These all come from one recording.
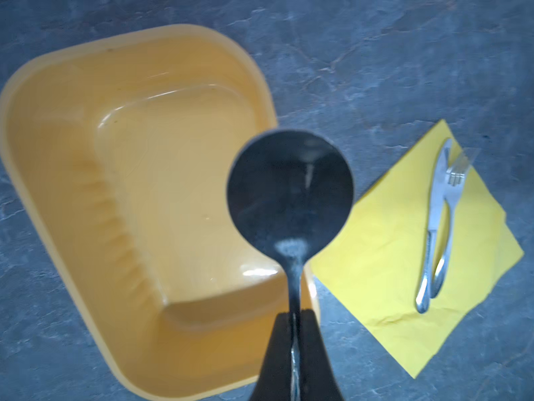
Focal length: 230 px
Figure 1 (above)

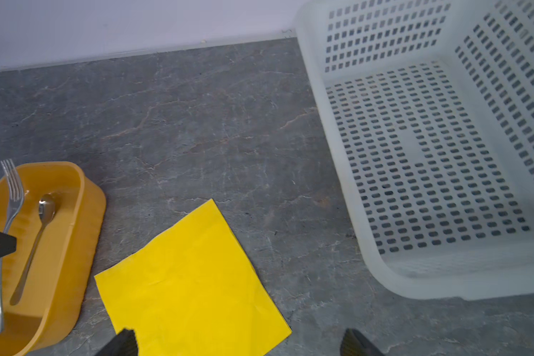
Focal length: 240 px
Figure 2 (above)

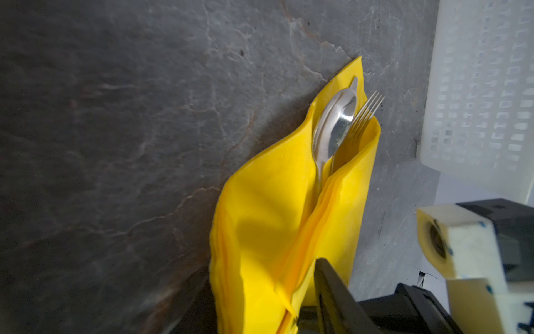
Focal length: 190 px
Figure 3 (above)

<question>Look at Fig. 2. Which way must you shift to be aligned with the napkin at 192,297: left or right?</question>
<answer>Left</answer>
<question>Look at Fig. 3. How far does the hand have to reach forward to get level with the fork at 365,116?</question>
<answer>0.089 meters</answer>
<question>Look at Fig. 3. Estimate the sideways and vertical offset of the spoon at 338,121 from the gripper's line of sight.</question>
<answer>Right by 0.042 meters, up by 0.059 meters</answer>
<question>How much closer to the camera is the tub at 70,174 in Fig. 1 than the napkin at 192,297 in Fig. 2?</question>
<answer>0.151 meters</answer>
